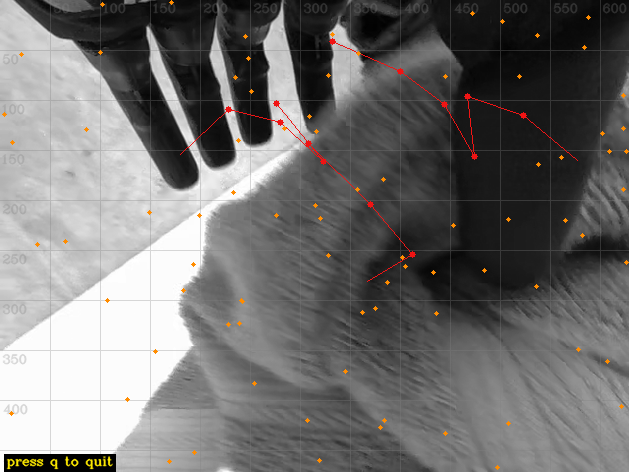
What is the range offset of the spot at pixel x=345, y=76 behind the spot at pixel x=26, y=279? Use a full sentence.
Depth-wise, the spot at pixel x=345, y=76 exceeds the spot at pixel x=26, y=279 by 0.463 meters.
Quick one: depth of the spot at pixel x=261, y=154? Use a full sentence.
The camera is separated from the spot at pixel x=261, y=154 by 0.788 meters.
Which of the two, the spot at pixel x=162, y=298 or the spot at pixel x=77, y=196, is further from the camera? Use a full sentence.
In terms of distance to the camera, between the spot at pixel x=162, y=298 and the spot at pixel x=77, y=196 the larger belongs to the spot at pixel x=77, y=196.
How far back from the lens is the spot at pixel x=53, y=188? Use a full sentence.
The range from the camera to the spot at pixel x=53, y=188 is 0.533 meters.
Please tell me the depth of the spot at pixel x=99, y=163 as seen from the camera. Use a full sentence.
The distance between the lens and the spot at pixel x=99, y=163 is 0.574 meters.
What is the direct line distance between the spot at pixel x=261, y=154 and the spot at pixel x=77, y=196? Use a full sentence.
The spot at pixel x=77, y=196 lies at a distance from the spot at pixel x=261, y=154 of about 0.350 meters.
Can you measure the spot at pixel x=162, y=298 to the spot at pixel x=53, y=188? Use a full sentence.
The straight-line distance between the spot at pixel x=162, y=298 and the spot at pixel x=53, y=188 is 0.278 meters.
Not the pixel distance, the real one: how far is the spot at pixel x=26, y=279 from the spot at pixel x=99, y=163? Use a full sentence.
The Euclidean distance from the spot at pixel x=26, y=279 to the spot at pixel x=99, y=163 measures 0.190 meters.
